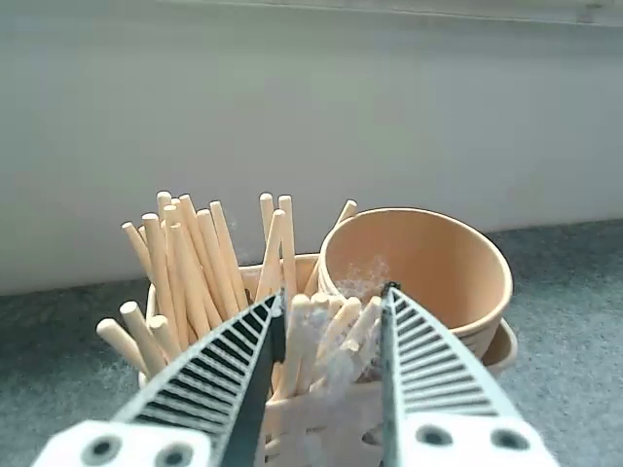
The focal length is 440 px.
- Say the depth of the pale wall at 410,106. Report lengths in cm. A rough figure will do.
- 40 cm
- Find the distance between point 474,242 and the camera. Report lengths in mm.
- 197 mm
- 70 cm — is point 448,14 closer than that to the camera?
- yes
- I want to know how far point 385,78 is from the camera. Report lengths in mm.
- 379 mm
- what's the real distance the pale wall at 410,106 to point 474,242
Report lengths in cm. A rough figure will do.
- 24 cm
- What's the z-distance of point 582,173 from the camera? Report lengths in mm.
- 516 mm
